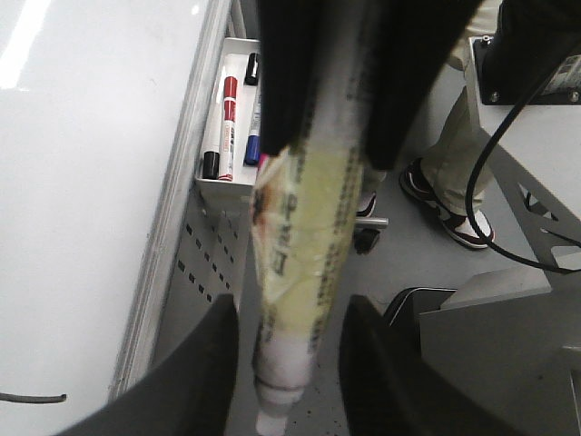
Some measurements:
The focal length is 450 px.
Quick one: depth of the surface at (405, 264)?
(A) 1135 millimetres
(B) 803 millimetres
(A)
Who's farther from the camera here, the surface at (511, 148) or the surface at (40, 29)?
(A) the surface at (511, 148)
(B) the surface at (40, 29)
(A)
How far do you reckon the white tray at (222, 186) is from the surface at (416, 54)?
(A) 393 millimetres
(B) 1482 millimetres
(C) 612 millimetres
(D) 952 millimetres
(A)
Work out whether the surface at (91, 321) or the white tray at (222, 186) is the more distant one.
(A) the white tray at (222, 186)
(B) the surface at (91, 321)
(A)
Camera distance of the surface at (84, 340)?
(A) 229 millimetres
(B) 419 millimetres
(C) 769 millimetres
(A)
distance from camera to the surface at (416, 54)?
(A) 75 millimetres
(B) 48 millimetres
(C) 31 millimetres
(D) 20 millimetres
(A)
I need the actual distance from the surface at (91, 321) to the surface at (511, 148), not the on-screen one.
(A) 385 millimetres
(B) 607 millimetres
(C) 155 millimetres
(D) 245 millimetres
(A)
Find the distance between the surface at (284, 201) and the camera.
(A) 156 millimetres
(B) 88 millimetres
(B)
